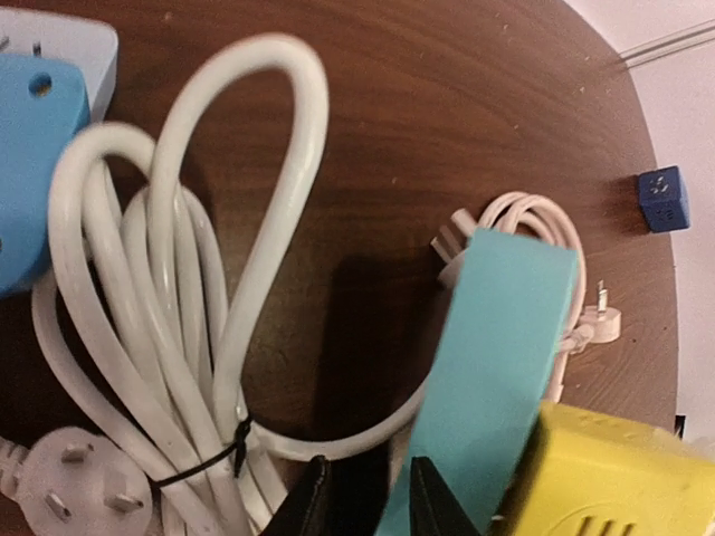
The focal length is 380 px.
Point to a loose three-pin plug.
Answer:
(78, 479)

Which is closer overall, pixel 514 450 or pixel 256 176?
pixel 514 450

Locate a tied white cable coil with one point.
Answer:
[168, 312]

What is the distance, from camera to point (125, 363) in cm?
6.8

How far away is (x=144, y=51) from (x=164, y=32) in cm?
1.2

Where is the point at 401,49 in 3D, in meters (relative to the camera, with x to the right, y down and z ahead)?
(0.018, -0.120, 0.171)

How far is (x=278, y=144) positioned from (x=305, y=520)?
12.1cm

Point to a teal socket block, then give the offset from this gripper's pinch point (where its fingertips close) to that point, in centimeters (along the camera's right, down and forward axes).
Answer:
[503,346], offset (3.3, -3.6, -0.4)

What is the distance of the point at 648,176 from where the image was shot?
0.38 meters

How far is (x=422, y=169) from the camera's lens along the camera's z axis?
171 mm

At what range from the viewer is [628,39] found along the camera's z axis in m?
0.47

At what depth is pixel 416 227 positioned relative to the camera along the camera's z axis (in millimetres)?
165

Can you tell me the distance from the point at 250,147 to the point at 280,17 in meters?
0.07

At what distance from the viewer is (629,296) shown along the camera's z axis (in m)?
0.33

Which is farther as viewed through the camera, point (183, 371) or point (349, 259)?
point (349, 259)

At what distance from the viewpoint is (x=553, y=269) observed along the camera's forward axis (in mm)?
89

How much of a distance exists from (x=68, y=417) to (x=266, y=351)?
0.233ft

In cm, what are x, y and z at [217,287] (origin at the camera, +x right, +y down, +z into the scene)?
(-4.2, 0.2, 10.0)

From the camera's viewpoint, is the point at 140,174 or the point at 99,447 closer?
the point at 99,447

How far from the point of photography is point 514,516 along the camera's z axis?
7.6 centimetres

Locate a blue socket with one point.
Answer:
(32,168)
